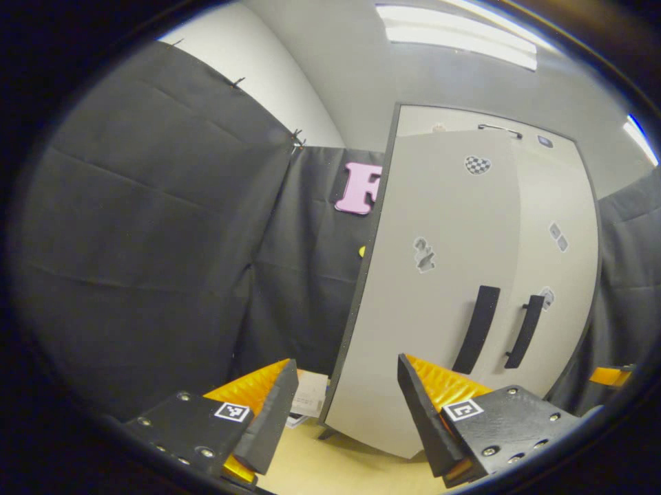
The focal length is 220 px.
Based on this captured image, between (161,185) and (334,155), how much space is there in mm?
982

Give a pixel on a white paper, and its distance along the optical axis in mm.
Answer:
[306, 397], 580 mm

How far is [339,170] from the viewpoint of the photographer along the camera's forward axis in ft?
3.939

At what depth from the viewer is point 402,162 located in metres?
0.444

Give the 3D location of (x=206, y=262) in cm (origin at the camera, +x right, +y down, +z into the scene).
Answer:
(-54.2, 7.5, 85.2)

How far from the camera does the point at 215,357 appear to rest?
0.836 m

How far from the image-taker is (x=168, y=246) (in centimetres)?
68.5

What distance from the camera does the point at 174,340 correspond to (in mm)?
665

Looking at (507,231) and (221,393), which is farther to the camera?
(507,231)

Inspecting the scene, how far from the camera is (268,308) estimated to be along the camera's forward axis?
3.409 feet

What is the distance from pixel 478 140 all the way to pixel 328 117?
230.9cm

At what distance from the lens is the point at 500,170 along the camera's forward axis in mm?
336

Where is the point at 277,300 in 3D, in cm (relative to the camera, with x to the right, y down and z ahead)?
(-26.4, 29.5, 104.1)

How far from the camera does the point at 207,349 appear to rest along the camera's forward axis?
80.5cm

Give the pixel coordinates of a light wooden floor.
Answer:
[341,467]

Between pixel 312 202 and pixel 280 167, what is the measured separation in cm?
34.9

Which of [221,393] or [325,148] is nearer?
[221,393]

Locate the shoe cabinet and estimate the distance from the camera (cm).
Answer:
(478, 275), 35.1 cm

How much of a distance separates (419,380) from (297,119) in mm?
2046
